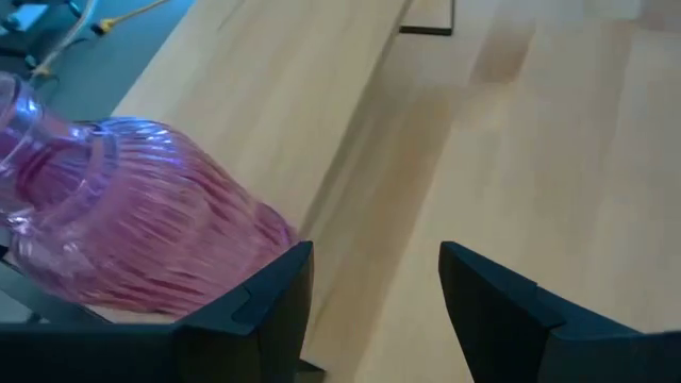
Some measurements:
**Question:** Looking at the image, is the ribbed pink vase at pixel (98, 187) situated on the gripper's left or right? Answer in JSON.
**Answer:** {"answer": "left"}

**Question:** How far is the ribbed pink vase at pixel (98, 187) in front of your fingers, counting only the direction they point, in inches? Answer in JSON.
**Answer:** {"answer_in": 1.0}

